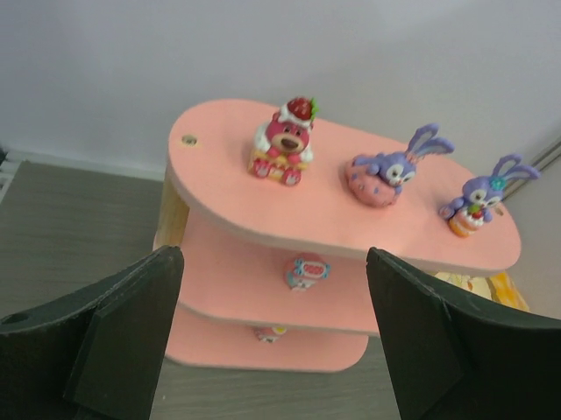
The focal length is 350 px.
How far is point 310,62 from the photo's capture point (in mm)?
596

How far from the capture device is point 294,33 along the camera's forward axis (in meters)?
0.554

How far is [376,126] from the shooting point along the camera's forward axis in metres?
0.727

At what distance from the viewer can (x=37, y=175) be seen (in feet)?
2.077

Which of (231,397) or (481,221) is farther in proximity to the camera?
(231,397)

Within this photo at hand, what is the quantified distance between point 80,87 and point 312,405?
0.657 metres

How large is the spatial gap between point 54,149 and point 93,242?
0.234 m

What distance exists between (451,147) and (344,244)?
120 mm

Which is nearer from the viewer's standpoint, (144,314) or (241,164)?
(144,314)

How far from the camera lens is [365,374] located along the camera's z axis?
2.004ft

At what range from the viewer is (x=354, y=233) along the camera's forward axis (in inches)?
11.66

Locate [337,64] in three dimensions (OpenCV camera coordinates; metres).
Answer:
(0.098, -0.261, 0.605)

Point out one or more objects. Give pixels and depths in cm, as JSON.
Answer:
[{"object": "bear", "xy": [283, 143], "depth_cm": 27.6}, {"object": "shelf", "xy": [333, 210], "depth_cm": 30.5}]

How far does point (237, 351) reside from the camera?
531 mm

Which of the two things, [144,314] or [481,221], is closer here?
[144,314]

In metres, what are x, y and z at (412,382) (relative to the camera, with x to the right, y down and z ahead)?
(0.038, 0.050, 0.099)

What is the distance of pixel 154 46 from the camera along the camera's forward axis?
54.5cm

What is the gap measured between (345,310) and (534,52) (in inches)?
23.66
